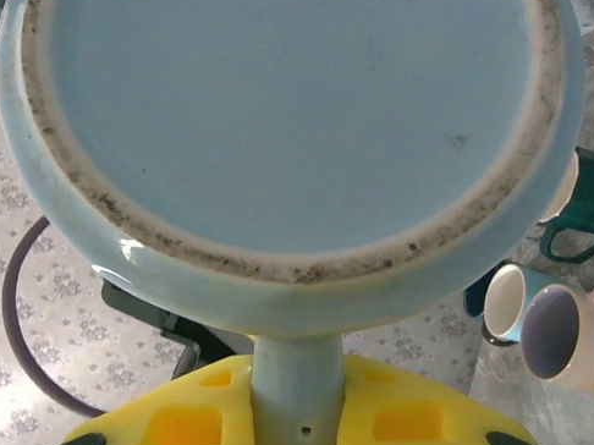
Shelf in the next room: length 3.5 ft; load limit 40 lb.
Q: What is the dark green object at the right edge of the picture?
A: A mug
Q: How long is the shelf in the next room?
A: 3.5 ft
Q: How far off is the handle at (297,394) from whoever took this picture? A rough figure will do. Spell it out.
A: Seven centimetres
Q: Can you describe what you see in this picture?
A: Yellow gripper fingers hold a round, pale blue glazed piece by its stem-like handle, with several mugs at the right and a pale floral-patterned surface behind.
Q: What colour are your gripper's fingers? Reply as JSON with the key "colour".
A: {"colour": "yellow"}
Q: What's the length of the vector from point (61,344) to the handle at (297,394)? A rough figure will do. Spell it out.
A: Eighty-four centimetres
